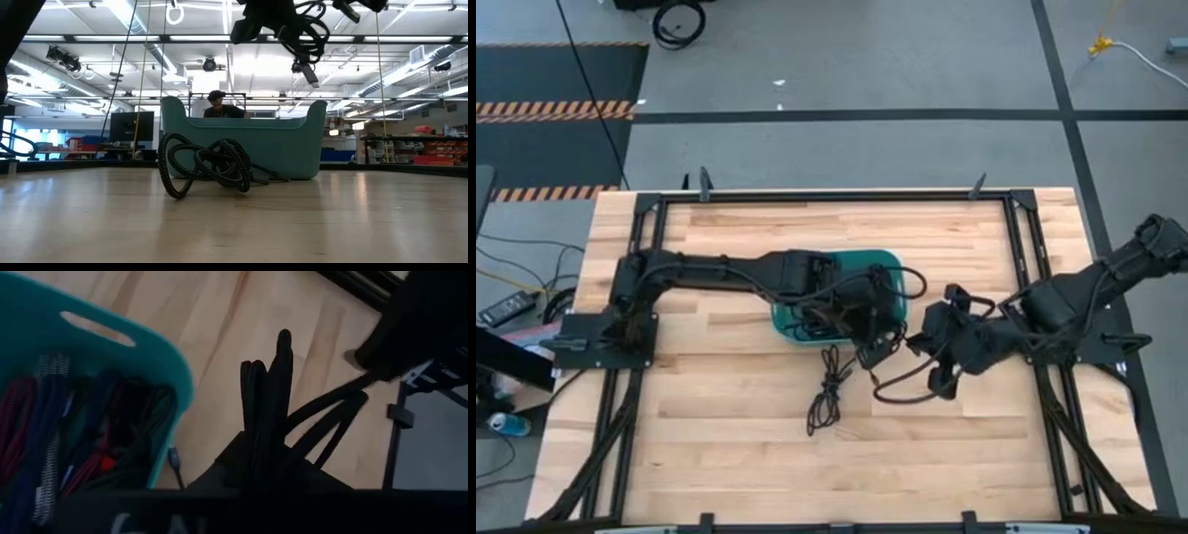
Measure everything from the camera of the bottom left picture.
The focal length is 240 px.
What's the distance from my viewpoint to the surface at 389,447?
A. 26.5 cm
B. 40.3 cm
B.

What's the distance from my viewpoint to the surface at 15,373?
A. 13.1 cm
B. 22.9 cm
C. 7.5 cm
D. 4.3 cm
B.

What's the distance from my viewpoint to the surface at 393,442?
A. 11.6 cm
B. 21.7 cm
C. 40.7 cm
C.

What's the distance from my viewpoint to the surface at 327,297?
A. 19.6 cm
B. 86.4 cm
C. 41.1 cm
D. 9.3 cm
C.

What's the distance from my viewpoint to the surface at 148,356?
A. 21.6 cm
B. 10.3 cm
A.

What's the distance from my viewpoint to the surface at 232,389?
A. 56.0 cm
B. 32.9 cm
B.

